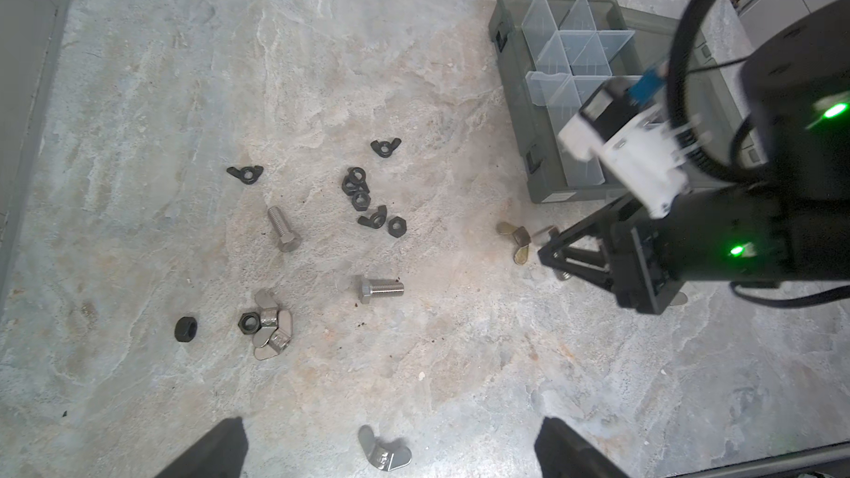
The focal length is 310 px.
1. For the next grasp on the silver screw near [374, 287], shift left or shift right? Return JSON.
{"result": "left"}
2. what's the forward distance to the silver screw near [374, 287] from the fingertips along the tool axis
Report lengths in m. Return JSON.
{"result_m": 0.232}
